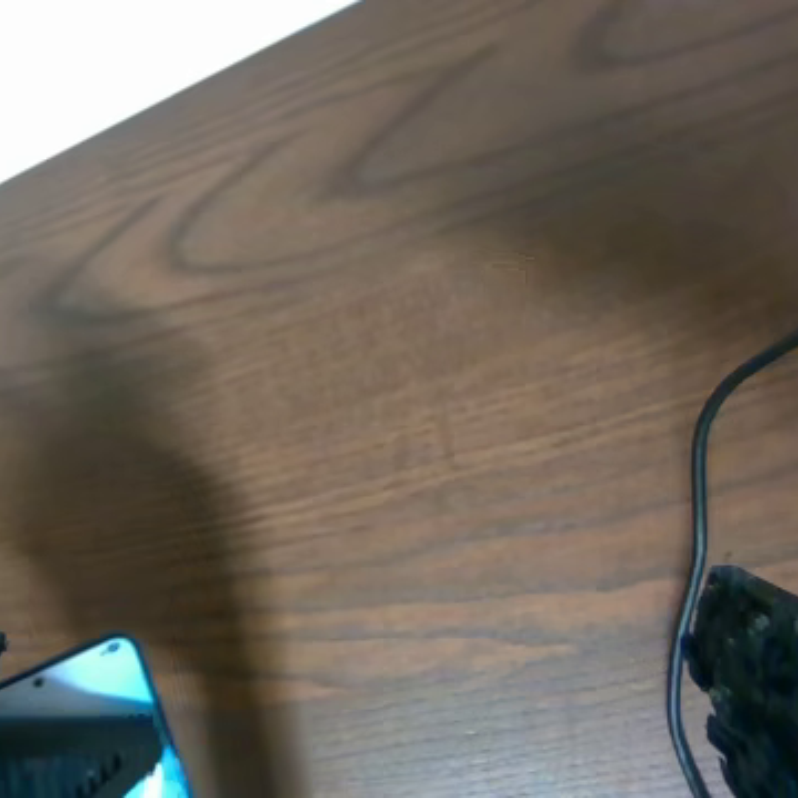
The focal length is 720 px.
The Euclidean distance from the gripper fingertips to the phone is 19.8 cm.
